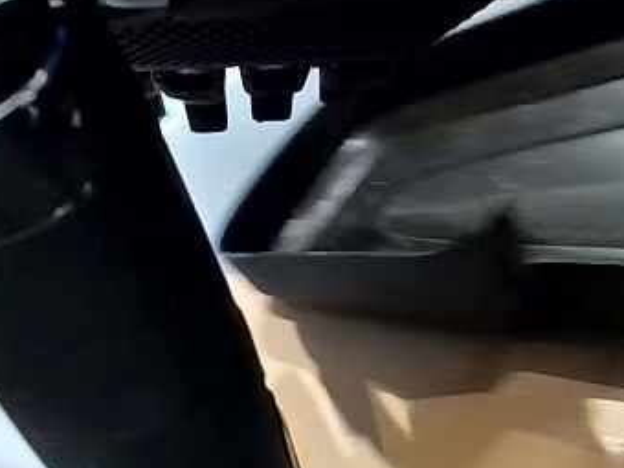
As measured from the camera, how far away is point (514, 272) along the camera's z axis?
15.9cm

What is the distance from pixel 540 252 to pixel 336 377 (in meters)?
0.076

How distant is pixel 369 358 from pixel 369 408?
0.020 m

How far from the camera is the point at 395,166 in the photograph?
0.937 ft

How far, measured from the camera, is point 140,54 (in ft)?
0.212

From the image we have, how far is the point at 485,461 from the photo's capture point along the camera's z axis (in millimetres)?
144

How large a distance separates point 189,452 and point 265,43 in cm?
4.8

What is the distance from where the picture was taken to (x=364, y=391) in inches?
7.15

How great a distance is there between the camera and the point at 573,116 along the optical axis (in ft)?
0.764

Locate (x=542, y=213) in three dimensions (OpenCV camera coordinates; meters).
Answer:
(0.074, -0.007, 0.199)

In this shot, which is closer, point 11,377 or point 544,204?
point 11,377

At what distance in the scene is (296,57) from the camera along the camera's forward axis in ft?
0.221

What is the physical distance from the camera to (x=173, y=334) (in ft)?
0.185

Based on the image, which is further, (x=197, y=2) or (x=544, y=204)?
(x=544, y=204)

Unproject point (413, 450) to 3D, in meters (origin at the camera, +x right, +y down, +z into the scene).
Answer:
(0.028, 0.060, 0.157)

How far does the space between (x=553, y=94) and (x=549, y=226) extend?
0.086 m

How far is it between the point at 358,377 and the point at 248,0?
15.0 centimetres

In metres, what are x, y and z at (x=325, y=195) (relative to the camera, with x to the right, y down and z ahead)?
(0.006, -0.021, 0.300)

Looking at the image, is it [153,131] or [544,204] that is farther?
[544,204]

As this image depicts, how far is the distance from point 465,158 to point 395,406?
12.5 centimetres

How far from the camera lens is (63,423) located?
0.186 ft
